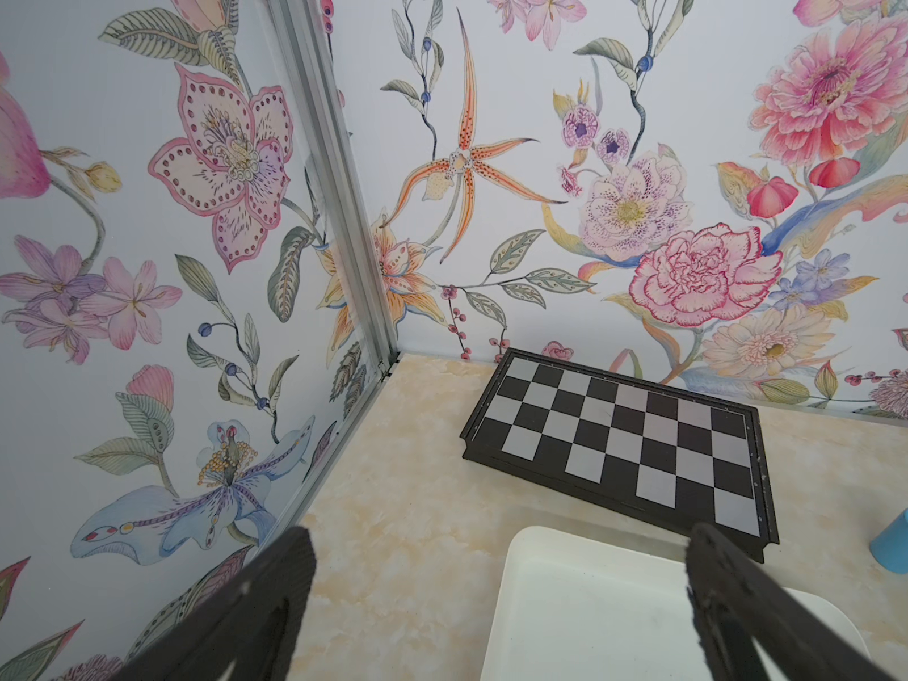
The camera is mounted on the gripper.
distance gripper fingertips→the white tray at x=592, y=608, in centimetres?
The fingertips are 30.3 centimetres from the white tray at x=592, y=608.
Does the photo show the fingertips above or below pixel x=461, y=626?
In the photo, the fingertips are above pixel x=461, y=626.
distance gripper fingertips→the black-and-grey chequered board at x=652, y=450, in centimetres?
The fingertips are 36.2 centimetres from the black-and-grey chequered board at x=652, y=450.
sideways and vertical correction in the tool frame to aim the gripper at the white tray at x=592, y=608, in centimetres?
The alignment correction needed for the white tray at x=592, y=608 in the end effector's frame is 7.8 centimetres right and 26.2 centimetres down.
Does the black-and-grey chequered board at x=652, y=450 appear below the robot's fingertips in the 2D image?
No.
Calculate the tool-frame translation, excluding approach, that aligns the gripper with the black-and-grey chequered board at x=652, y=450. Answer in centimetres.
The alignment correction needed for the black-and-grey chequered board at x=652, y=450 in the end effector's frame is 16.2 centimetres right and 20.4 centimetres down.
